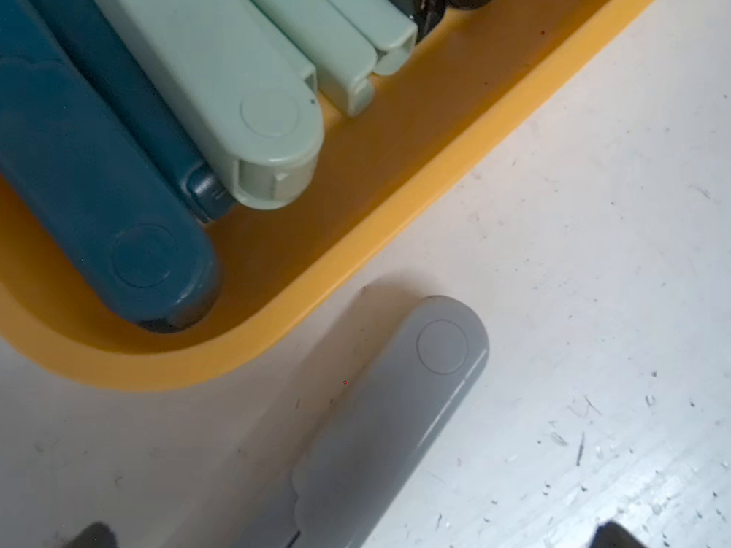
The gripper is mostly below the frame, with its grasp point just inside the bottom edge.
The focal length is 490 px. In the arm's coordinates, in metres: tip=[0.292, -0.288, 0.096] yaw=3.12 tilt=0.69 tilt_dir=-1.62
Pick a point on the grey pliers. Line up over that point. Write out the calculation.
Grey pliers: at (336, 483)
Going straight down, the gripper lands at: (346, 486)
Error right in the picture ≈ -0.003 m
Error up in the picture ≈ 0.001 m
Picture right, in the arm's axes = (cos(yaw), sin(yaw)) = (cos(3.12), sin(3.12)) = (-1.000, 0.022)
Picture up, in the arm's axes = (-sin(yaw), cos(yaw)) = (-0.022, -1.000)
Move = error right * picture right + error up * picture up = -0.003 * (-1.000, 0.022) + 0.001 * (-0.022, -1.000) = (0.003, -0.001) m
Goal = tip + move = (0.292, -0.288) + (0.003, -0.001) = (0.295, -0.289) m
Length of the move = sqrt(0.003^2 + (-0.001)^2) = 0.003 m
Lined up before moving (within 0.02 m)? 0.003 < 0.02, so yes
